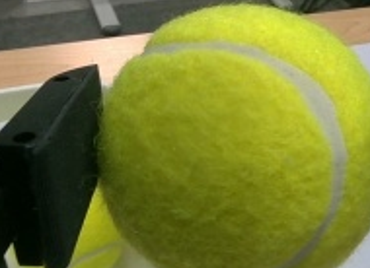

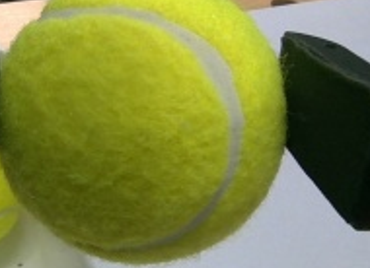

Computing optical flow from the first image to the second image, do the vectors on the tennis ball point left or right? left
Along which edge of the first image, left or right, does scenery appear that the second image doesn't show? left
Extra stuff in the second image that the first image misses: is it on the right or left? right
